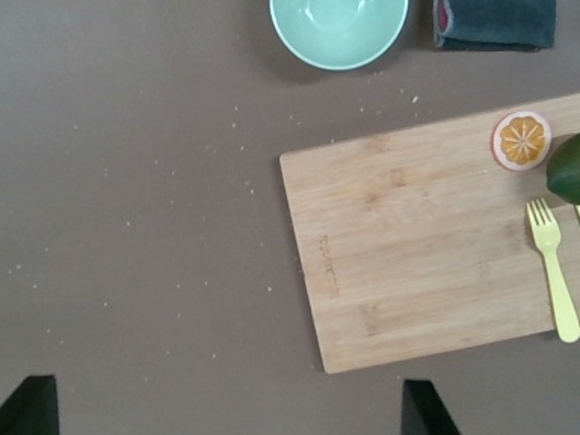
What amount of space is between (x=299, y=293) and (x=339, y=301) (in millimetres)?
42

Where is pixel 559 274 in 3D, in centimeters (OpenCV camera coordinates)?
(27.2, 5.7, 60.0)

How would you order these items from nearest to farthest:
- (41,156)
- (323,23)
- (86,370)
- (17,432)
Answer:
(17,432) < (323,23) < (41,156) < (86,370)

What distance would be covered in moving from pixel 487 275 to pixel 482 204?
75 millimetres

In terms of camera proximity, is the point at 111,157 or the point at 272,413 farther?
the point at 272,413

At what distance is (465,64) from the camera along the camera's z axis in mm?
561

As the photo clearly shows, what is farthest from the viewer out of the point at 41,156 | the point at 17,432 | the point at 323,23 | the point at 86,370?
the point at 86,370

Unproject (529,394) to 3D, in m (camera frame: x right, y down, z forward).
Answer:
(0.259, 0.192, 0.651)

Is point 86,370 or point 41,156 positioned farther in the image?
point 86,370

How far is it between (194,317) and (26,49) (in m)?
0.319

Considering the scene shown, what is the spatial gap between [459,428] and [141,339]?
361 mm

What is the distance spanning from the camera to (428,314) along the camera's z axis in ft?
2.010

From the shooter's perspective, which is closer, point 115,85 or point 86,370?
point 115,85

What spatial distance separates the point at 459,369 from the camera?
25.25 inches

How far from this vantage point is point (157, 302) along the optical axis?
619 millimetres

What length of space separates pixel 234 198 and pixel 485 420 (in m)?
0.368

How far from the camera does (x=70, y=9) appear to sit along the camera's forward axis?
1.778ft

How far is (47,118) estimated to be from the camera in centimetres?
56.8

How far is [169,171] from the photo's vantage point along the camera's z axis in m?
0.583

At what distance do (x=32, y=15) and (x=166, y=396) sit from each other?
418 mm

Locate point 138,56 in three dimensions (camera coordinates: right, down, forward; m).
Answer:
(-0.147, -0.156, 0.554)

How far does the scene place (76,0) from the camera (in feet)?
1.771

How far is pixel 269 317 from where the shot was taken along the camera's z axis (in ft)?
2.049
